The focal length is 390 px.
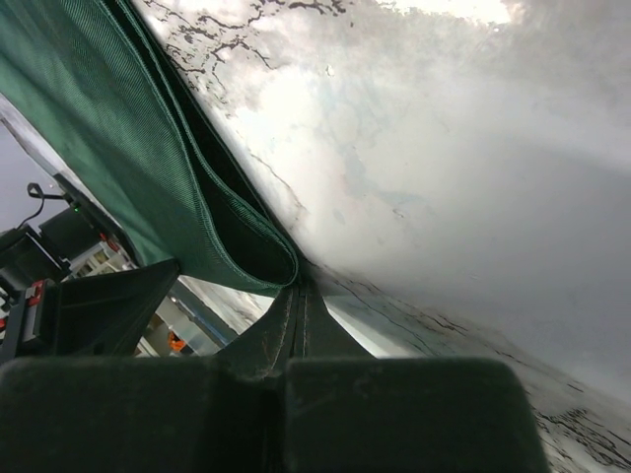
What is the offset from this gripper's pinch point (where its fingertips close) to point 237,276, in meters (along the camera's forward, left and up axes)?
(0.034, 0.032, 0.002)

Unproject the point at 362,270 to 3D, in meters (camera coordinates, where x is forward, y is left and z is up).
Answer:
(0.115, -0.013, -0.009)

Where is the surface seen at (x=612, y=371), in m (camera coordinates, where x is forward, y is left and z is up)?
(0.073, -0.056, -0.025)

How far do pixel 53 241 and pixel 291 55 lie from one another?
54.7cm

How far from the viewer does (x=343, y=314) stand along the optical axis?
0.148 m

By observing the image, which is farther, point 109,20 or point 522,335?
point 109,20

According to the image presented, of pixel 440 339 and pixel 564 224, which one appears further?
pixel 440 339

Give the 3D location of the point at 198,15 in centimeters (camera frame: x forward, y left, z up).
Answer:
(9.2, 2.9, 5.4)

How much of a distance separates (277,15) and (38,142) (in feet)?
1.850

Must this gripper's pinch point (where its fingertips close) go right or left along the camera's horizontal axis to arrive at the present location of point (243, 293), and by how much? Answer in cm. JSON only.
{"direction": "left", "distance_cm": 4.0}

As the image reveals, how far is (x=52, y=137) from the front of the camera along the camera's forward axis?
291 millimetres

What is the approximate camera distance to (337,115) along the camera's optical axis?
8.1 centimetres

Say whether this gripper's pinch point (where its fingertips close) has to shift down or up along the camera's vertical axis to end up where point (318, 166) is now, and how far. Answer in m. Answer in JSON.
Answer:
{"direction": "up", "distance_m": 0.038}

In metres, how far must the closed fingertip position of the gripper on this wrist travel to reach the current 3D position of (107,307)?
0.191

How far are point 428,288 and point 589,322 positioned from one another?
36mm

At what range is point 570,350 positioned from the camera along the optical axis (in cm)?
7.7

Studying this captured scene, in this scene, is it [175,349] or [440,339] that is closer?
[440,339]

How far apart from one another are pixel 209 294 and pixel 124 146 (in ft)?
0.534

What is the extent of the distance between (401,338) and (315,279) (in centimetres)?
3.8

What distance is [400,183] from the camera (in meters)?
0.081

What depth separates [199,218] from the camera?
172mm

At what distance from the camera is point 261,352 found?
81 mm

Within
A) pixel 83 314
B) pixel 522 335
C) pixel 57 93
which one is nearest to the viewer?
pixel 522 335

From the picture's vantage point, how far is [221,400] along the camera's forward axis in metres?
0.040

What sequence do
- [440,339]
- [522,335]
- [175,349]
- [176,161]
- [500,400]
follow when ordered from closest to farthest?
[500,400], [522,335], [440,339], [176,161], [175,349]

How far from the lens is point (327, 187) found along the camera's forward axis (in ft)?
0.329

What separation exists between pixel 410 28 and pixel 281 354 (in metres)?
0.064
